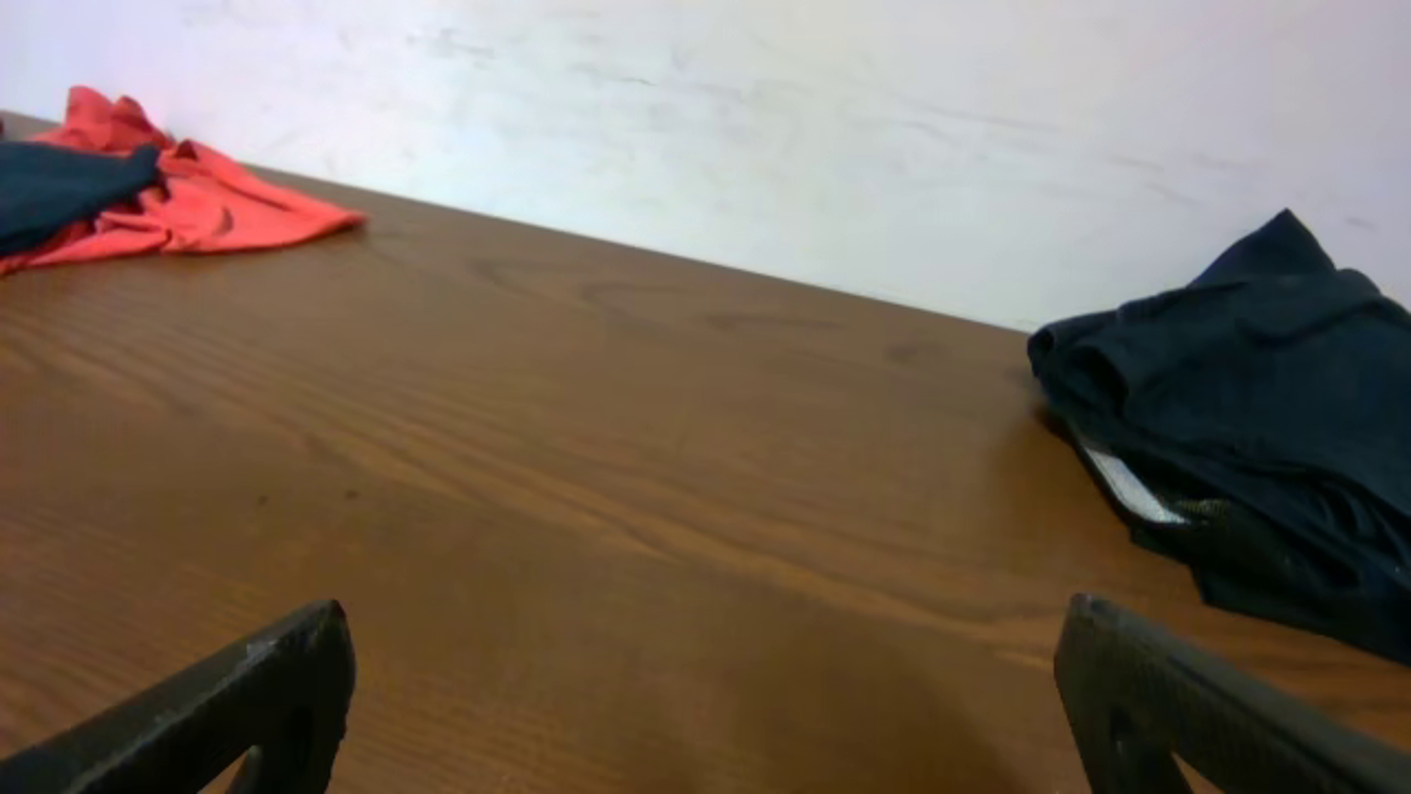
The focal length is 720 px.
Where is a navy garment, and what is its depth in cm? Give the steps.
Location: (1237, 382)
Edges: (1192, 283), (1370, 650)
Apparent size = sqrt((1370 - 1192)^2 + (650 - 283)^2) = 408 px
True size ≈ 22.9 cm
Depth = focal length * true size / apparent size = 720 * 22.9 / 408 = 40.4 cm
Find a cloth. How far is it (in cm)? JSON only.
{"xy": [212, 208], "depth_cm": 58.1}
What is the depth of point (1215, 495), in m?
0.35
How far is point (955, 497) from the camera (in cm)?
38.8
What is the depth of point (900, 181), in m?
0.55
